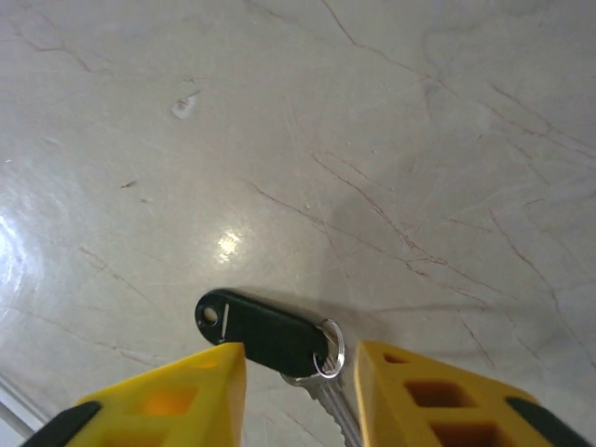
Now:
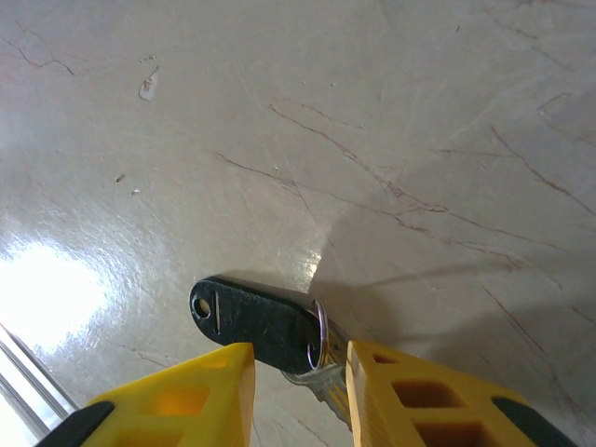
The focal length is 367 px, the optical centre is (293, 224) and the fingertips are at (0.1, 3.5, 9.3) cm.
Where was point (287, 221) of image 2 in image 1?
[310, 251]
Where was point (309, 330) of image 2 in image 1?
[317, 342]
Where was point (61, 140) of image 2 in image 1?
[57, 131]
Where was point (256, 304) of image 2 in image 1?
[268, 317]
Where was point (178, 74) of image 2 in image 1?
[221, 103]
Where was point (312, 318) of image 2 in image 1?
[321, 334]
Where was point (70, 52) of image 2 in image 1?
[88, 47]
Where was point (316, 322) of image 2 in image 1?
[324, 336]
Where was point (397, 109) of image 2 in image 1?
[423, 182]
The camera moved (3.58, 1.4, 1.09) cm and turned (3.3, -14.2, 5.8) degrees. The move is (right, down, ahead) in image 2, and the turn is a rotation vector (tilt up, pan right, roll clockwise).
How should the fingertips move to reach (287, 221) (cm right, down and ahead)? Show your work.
Same point in image 1: (310, 251)
Lens distortion: small
With the camera's turn undone = (310, 251) rotated by (-3.3, 14.2, -5.8) degrees = (408, 267)
Disparity in x = 408 − 287 = 121 px
Pixels from centre = 408 − 293 = 115 px
Depth = (focal length × move right − pixels from centre × move ahead) ÷ disparity = (367 × 3.58 − 115 × 1.09) ÷ 121 = (1313.86 − 125.35) ÷ 121 = 1188.51 ÷ 121 = 9.8 cm
Right of the camera = (x − centre x) × depth ÷ focal length = (287 − 293) × 9.8 ÷ 367 = -0.2 cm
Down from the camera = (y − centre y) × depth ÷ focal length = (221 − 224) × 9.8 ÷ 367 = -0.1 cm
Offset = (right, down, depth) − fingertips = (-0.2, -0.1, 9.8) − (0.1, 3.5, 9.3) = (-0.3, -3.6, 0.5) cm
Between the fingers? no
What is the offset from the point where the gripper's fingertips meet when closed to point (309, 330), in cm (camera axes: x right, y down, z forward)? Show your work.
Same point in image 1: (317, 342)
Lens distortion: small
With the camera's turn undone = (317, 342) rotated by (-3.3, 14.2, -5.8) degrees = (427, 365)
Disparity in x = 427 − 309 = 118 px
Pixels from centre = 427 − 293 = 134 px
Depth = (focal length × move right − pixels from centre × move ahead) ÷ disparity = (367 × 3.58 − 134 × 1.09) ÷ 118 = (1313.86 − 146.06) ÷ 118 = 1167.8 ÷ 118 = 9.9 cm
Right of the camera = (x − centre x) × depth ÷ focal length = (309 − 293) × 9.9 ÷ 367 = 0.4 cm
Down from the camera = (y − centre y) × depth ÷ focal length = (330 − 224) × 9.9 ÷ 367 = 2.9 cm
Offset = (right, down, depth) − fingertips = (0.4, 2.9, 9.9) − (0.1, 3.5, 9.3) = (0.3, -0.6, 0.6) cm
Between the fingers? maybe
